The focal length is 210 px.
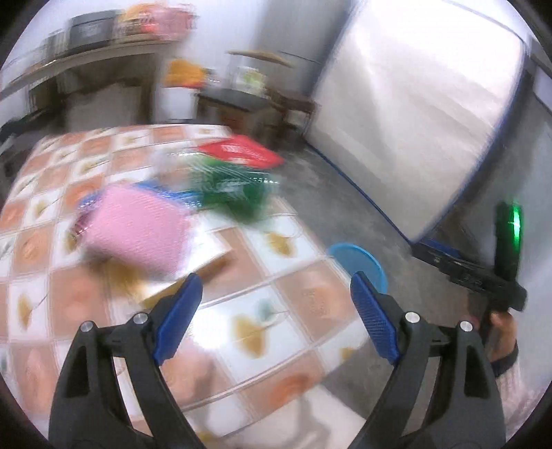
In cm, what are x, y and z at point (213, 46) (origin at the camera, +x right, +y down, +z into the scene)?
(-64.7, -172.9, 151.7)

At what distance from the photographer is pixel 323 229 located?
1.102m

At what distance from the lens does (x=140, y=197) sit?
201 millimetres

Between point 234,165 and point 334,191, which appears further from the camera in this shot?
point 334,191

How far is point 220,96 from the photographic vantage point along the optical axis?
1038 millimetres

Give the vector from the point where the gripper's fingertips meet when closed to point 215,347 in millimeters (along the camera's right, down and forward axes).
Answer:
(-64, 95, 52)

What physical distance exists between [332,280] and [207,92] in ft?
4.077

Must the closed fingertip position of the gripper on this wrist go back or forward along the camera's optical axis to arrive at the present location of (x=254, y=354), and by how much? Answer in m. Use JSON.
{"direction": "forward", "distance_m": 0.059}

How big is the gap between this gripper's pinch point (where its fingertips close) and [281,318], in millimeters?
124

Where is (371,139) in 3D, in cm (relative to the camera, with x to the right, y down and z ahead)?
(67.1, -58.4, 134.6)

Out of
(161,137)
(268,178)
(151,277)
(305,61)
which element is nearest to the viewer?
(151,277)

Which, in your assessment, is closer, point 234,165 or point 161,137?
point 234,165

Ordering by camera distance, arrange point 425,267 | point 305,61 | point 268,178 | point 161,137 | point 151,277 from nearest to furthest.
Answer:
point 151,277
point 268,178
point 161,137
point 425,267
point 305,61

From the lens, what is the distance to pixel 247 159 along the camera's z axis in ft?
1.473

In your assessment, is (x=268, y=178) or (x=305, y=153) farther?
(x=305, y=153)

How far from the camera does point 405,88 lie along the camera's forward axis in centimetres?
105.1

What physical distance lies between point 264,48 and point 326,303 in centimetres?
215.4

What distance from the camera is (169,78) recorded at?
1.390 metres

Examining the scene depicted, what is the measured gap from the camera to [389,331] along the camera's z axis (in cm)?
6.8

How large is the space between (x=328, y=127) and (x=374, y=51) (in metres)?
0.802

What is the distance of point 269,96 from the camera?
1369 millimetres

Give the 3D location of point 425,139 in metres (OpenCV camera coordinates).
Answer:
(0.931, -0.514, 1.035)

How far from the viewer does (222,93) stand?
1.102m

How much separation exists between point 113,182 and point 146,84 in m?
1.463

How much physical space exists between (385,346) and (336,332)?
0.192m

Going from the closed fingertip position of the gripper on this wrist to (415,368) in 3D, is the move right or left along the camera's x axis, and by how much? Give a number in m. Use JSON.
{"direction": "right", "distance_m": 0.046}

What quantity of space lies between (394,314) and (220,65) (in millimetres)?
2412
